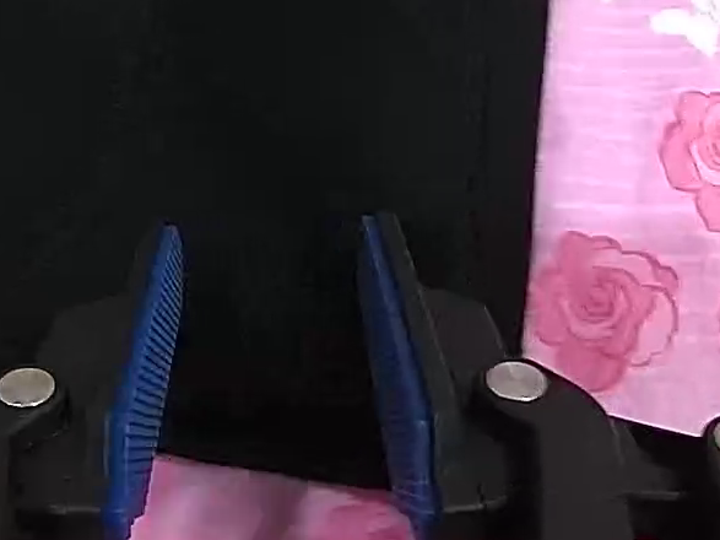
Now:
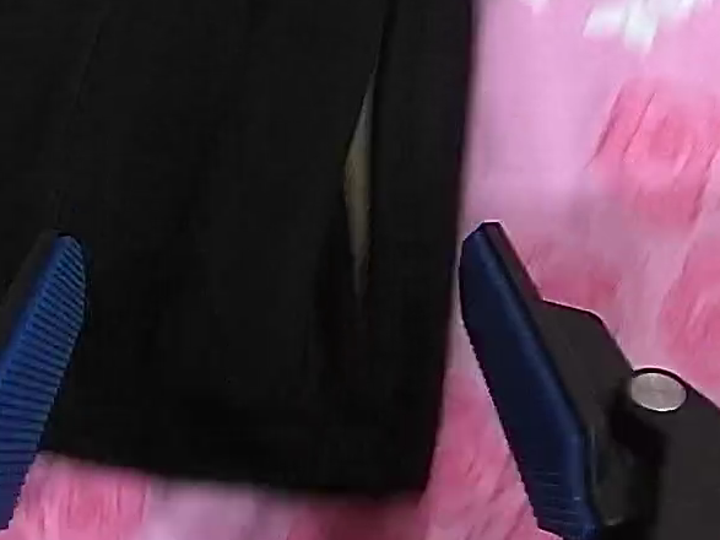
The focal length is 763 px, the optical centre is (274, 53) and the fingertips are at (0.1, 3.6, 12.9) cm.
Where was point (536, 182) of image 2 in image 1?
[604, 172]
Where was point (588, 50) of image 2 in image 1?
[654, 49]
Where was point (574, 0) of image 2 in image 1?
[641, 1]
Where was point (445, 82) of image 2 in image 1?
[528, 61]
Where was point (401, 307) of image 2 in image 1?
[491, 282]
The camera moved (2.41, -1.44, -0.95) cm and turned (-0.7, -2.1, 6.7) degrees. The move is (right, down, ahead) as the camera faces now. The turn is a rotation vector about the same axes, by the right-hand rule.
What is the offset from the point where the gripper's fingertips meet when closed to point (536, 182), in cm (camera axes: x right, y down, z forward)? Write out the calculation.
In image 1: (604, 172)
Lens distortion: too large to triangulate
Depth ≈ 18.1 cm
Right of the camera ≈ 6.6 cm
Down from the camera ≈ 3.2 cm
From the fingertips = (right, down, depth) - fingertips = (6.6, 3.2, 18.1) - (0.1, 3.6, 12.9) = (6.5, -0.4, 5.2) cm
Would the fingertips close on that exact spot? no
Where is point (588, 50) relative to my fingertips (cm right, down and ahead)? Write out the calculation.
In image 1: (654, 49)
Lens distortion: too large to triangulate
Depth ≈ 19.7 cm
Right of the camera ≈ 8.6 cm
Down from the camera ≈ -0.1 cm
From the fingertips = (right, down, depth) - fingertips = (8.6, -0.1, 19.7) - (0.1, 3.6, 12.9) = (8.5, -3.7, 6.8) cm
Would the fingertips close on that exact spot? no
